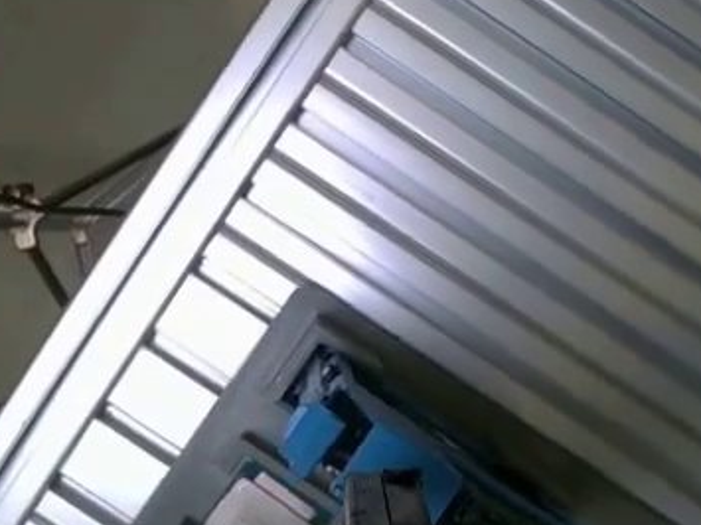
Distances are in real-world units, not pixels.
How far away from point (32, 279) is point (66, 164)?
181mm

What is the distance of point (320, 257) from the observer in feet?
1.14

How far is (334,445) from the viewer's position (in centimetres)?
19.6

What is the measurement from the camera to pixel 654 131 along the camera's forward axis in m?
0.35

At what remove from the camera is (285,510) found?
1.071ft

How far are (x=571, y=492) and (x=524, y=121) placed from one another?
16.6 cm

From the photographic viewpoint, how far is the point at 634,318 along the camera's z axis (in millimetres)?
351

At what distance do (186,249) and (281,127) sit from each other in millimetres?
69

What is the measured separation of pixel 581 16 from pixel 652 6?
3.2cm

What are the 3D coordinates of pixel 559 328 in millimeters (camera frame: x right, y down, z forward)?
(92, 29, 350)

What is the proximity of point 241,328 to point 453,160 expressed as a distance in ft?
0.39

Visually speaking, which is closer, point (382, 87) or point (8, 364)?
point (382, 87)

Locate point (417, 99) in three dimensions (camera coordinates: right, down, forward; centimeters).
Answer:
(2.9, -7.2, 34.9)

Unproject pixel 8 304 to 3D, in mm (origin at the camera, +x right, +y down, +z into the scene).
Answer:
(-520, 64, 1166)

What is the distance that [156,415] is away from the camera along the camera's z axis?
1.137 ft

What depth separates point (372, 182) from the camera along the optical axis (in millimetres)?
348

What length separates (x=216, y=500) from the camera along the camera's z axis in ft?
1.10

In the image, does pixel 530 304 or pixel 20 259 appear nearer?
pixel 530 304

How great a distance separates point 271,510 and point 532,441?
0.12m

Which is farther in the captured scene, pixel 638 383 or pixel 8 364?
pixel 8 364

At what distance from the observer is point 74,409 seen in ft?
1.13
